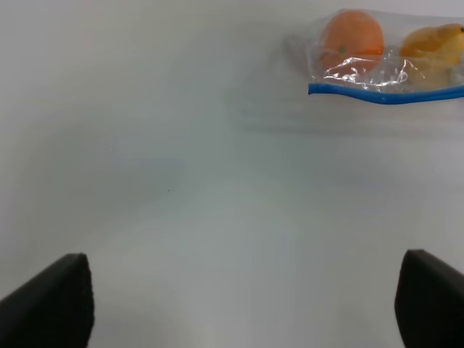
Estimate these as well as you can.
- gripper-frame in-plane end effector move to the bag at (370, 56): right by 14.6 centimeters and up by 0.7 centimeters
- L/R of the blue zipper strip w.r.t. gripper: right
- forward distance from the jaw tips along the gripper's axis to the blue zipper strip: 39.8 centimeters
- fingertips to the bag along approach axis: 39.8 centimeters
